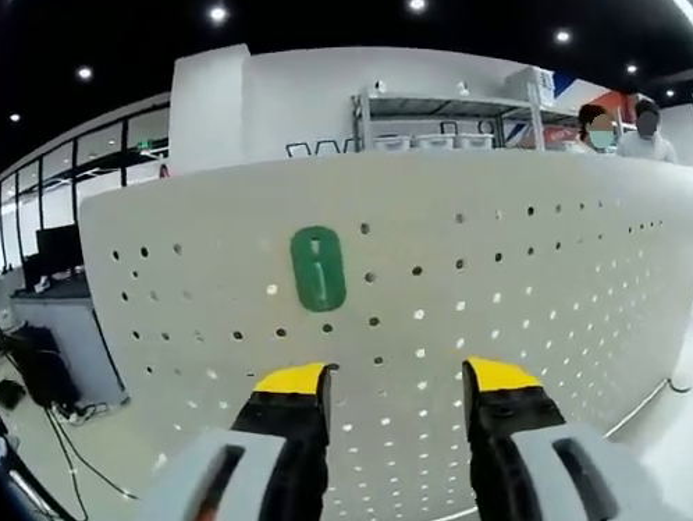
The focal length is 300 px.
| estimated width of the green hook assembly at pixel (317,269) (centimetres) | 2.7 |
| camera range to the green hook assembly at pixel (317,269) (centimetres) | 14.6 |
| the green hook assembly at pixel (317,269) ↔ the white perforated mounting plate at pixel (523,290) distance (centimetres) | 13.0 |
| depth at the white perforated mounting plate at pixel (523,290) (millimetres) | 177 |
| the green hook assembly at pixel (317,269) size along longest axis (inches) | 1.8 |
